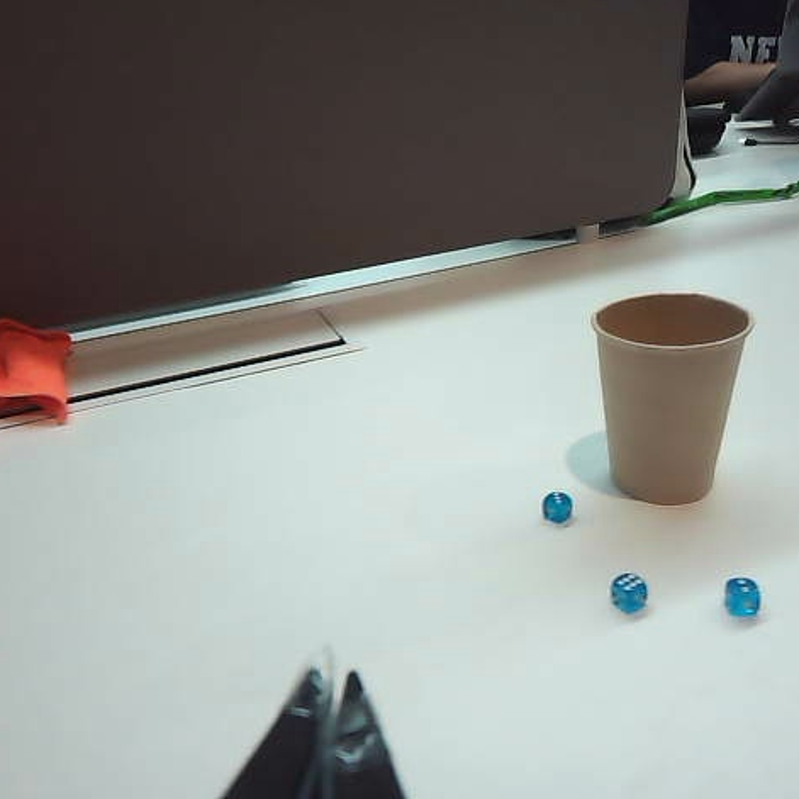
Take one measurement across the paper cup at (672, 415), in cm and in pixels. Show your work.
Real size ≈ 10.9 cm
Endpoints: (672, 294), (672, 502)
Size in the image = 502 - 294 = 208 px
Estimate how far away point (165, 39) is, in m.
0.601
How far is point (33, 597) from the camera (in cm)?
37.5
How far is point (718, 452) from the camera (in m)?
0.395
